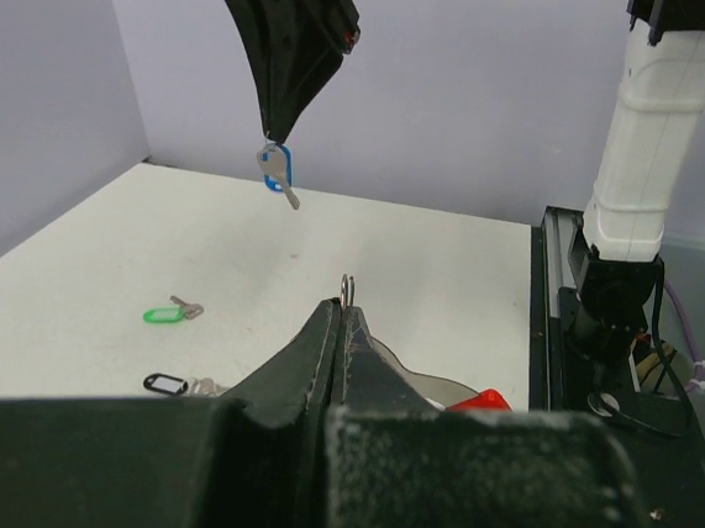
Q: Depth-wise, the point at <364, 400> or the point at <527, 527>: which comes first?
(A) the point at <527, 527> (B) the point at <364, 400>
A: A
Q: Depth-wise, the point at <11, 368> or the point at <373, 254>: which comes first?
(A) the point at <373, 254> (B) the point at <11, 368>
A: B
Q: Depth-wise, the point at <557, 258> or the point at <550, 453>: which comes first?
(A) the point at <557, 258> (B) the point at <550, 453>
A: B
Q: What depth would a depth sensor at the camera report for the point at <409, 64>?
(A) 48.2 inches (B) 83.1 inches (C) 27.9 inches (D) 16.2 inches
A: C
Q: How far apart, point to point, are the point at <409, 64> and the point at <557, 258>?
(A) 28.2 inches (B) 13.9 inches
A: B
